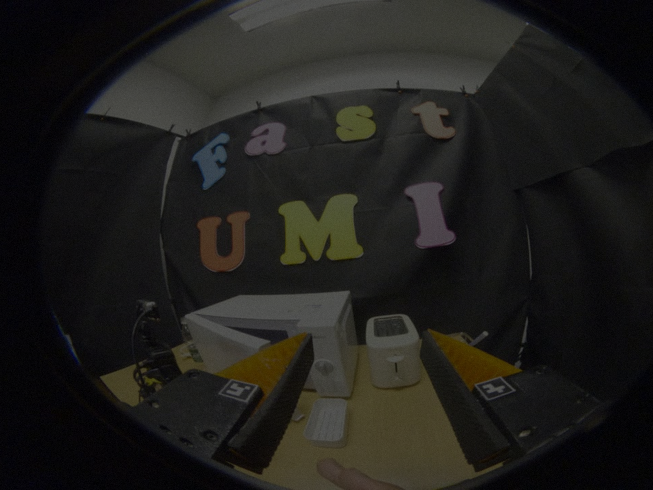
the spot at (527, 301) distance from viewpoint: 62.5 cm
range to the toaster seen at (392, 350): 41.3 cm
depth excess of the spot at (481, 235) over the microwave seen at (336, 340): 33.1 cm
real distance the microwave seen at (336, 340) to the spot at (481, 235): 74.9 cm
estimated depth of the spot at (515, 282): 65.5 cm
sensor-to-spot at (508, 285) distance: 66.7 cm
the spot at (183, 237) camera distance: 99.5 cm
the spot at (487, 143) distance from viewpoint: 72.9 cm
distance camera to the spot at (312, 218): 92.7 cm
